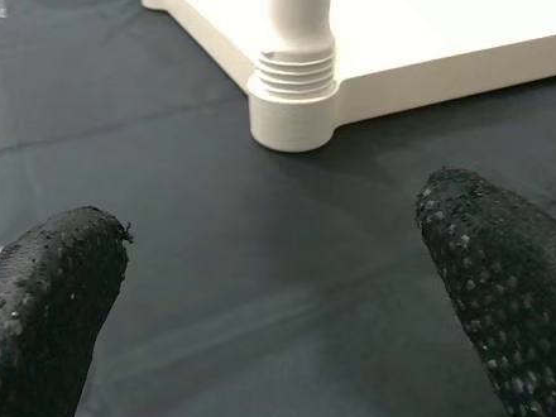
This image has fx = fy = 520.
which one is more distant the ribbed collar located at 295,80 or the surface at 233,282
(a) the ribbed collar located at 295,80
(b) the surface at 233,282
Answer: a
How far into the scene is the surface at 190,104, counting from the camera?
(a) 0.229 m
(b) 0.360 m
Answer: b
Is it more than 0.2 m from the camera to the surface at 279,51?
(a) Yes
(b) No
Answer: a
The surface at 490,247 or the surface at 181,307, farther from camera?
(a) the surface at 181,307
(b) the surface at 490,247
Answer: a
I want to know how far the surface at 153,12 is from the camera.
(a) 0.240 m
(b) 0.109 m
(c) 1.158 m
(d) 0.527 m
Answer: d
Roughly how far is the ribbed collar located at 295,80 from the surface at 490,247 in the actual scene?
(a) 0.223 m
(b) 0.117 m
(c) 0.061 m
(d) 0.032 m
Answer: a
